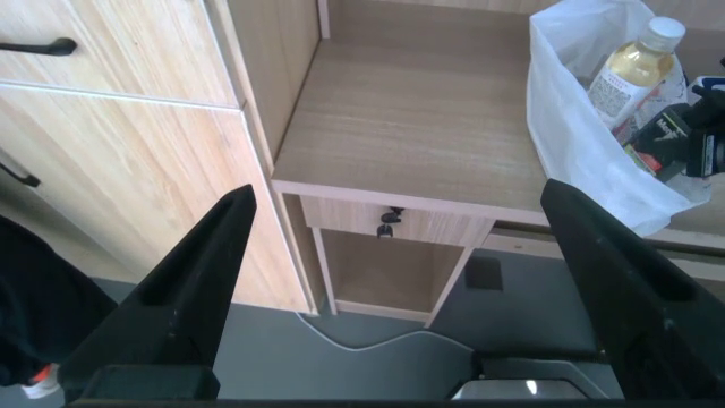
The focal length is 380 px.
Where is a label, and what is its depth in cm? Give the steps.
Location: (615, 95)
Opposite edges: (593, 84), (633, 111)
Apparent span = sqrt((633 - 593)^2 + (111 - 84)^2) = 48 px
Physical span ≈ 5.7 cm
Distance = focal length * physical span / apparent span = 380 * 5.7 / 48 = 45.1 cm
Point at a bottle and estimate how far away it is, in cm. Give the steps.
Location: (638, 66)
Opposite edges: (616, 51), (655, 85)
Apparent span = sqrt((655 - 616)^2 + (85 - 51)^2) = 52 px
Physical span ≈ 5.8 cm
Distance = focal length * physical span / apparent span = 380 * 5.8 / 52 = 42.4 cm
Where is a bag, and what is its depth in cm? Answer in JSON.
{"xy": [582, 28], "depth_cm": 55.2}
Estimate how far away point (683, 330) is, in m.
0.071
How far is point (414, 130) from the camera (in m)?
0.547
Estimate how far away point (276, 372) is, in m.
1.030
